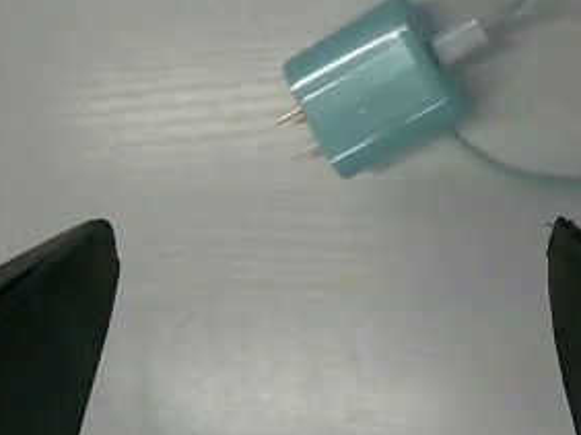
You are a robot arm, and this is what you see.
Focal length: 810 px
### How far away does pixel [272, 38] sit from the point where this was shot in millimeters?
277 millimeters

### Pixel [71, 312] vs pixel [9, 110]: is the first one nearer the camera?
yes

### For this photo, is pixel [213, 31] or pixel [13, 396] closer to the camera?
pixel [13, 396]

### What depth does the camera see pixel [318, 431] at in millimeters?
291 millimeters

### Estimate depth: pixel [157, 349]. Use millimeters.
305 millimeters

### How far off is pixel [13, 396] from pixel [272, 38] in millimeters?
189 millimeters

